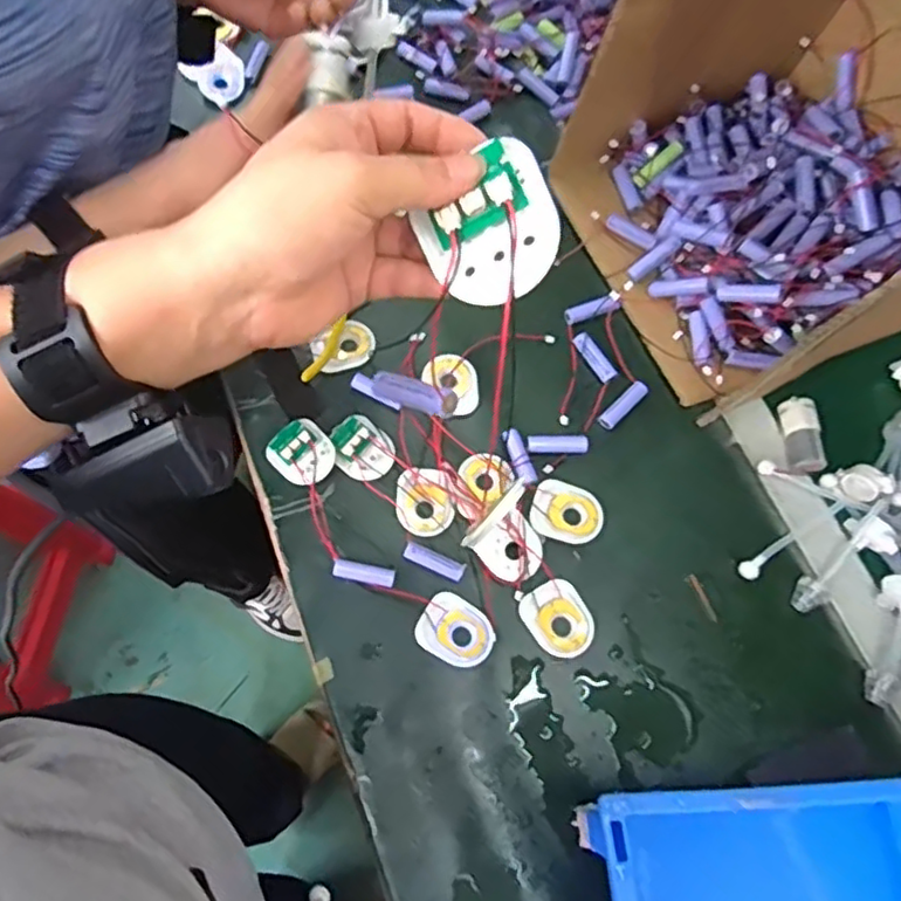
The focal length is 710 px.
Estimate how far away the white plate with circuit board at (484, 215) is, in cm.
26.2
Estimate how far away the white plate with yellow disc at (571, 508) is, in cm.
59.8
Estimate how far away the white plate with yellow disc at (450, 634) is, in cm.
56.2
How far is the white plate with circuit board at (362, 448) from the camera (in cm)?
62.0
